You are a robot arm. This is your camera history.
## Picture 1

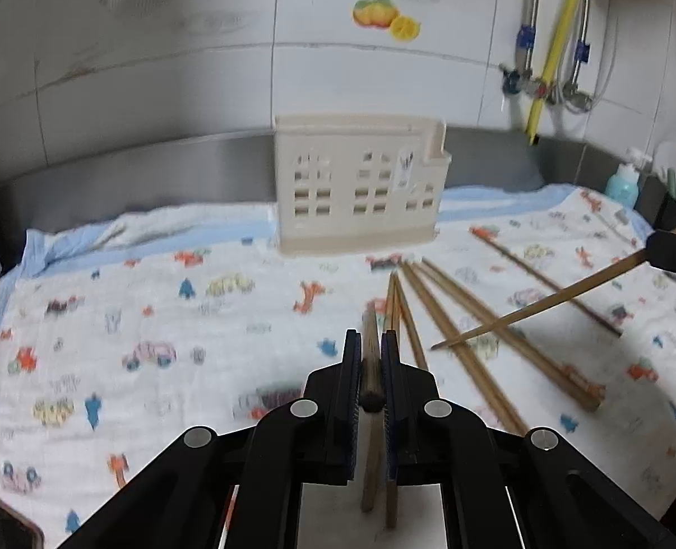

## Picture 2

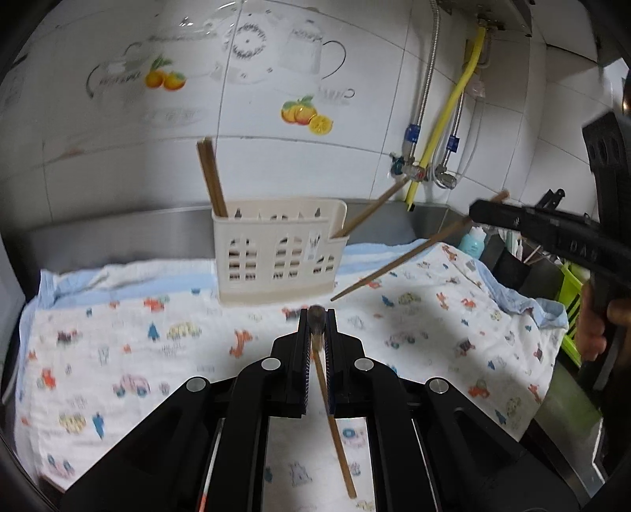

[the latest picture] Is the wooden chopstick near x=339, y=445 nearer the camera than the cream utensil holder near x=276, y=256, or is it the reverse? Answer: The wooden chopstick
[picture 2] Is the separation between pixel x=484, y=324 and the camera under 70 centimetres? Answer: Yep
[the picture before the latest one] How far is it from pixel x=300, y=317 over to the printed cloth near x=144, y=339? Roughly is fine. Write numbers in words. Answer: Fifteen centimetres
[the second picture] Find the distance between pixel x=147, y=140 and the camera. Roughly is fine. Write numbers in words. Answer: Twenty-seven centimetres
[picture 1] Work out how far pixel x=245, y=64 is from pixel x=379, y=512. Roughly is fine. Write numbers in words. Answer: Forty-six centimetres
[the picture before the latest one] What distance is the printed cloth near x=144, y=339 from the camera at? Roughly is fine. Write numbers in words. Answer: Twenty-seven centimetres
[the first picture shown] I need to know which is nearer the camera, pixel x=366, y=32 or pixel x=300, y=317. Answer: Pixel x=300, y=317
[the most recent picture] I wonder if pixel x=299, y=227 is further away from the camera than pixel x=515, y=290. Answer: Nope
